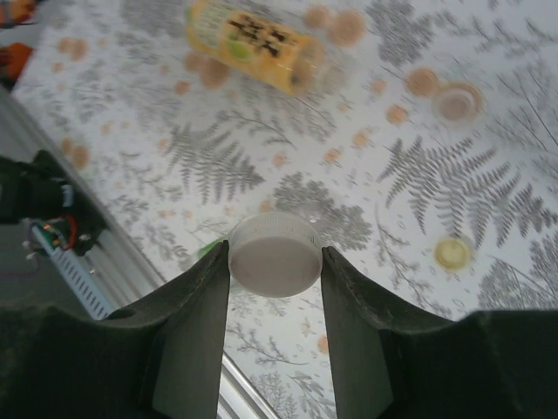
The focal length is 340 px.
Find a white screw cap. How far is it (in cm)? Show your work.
Position in the image: (275, 255)
Endpoints: (228, 254), (322, 254)
Size in the image = 322 - 228 = 94 px
Physical size ≈ 3.7 cm
Depth = focal length × physical size / size in the image = 340 × 3.7 / 94 = 13.4 cm
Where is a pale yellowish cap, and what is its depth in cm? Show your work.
Position in the image: (453, 253)
Endpoints: (442, 266), (461, 241)
Size in the image = √((461 - 442)² + (266 - 241)²) = 31 px
Physical size ≈ 2.9 cm
Depth = focal length × physical size / size in the image = 340 × 2.9 / 31 = 31.8 cm
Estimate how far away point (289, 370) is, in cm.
37.8
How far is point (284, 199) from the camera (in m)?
0.395
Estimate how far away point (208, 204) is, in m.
0.435
